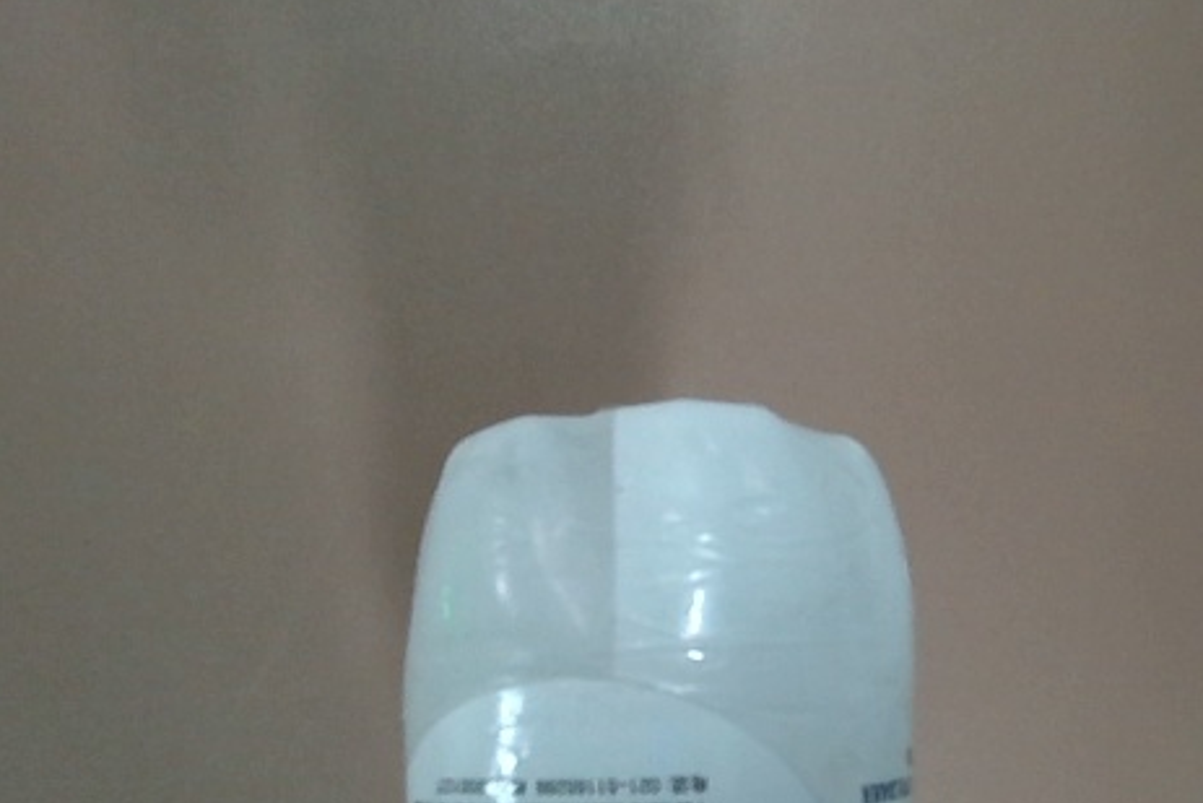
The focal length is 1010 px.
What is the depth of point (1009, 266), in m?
0.308
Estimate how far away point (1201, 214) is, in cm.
31.3
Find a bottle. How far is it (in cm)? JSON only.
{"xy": [661, 650], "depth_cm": 11.2}
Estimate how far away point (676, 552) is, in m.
0.115
